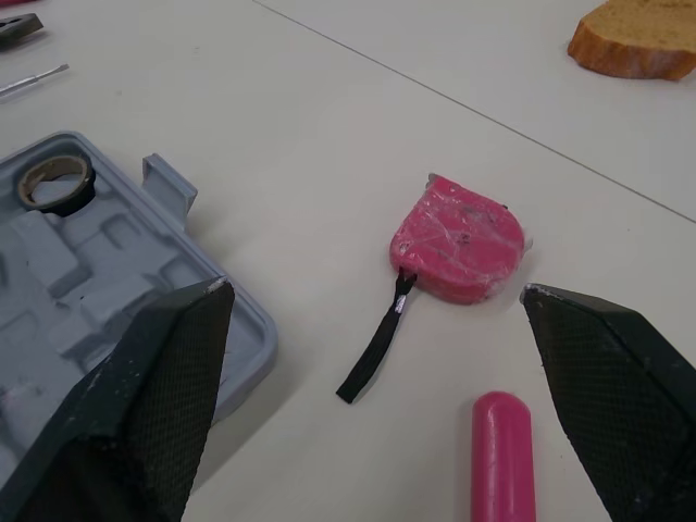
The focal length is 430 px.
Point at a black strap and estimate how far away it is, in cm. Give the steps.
Position in the image: (363, 370)
Edges: (346, 402), (410, 276)
Size in pixels = √((410 - 346)² + (402 - 276)²) = 141 px
True size ≈ 6.5 cm
Distance from the camera = focal length · true size / size in pixels = 430 · 6.5 / 141 = 19.8 cm
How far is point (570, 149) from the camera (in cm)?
25.4
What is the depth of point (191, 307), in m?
0.075
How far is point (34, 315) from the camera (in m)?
0.197
